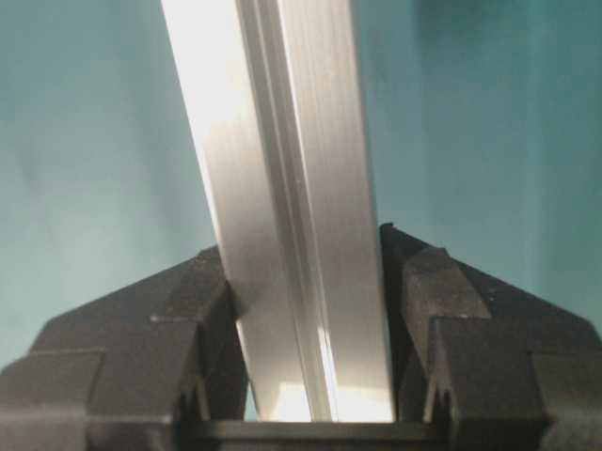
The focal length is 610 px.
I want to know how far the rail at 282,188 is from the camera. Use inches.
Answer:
4.4 in
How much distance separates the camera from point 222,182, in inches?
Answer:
4.4 in
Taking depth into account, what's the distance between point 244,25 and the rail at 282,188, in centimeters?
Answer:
2.9 cm
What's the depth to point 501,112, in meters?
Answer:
0.316 m
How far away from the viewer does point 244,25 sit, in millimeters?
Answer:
102 mm
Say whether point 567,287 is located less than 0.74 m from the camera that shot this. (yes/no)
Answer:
yes
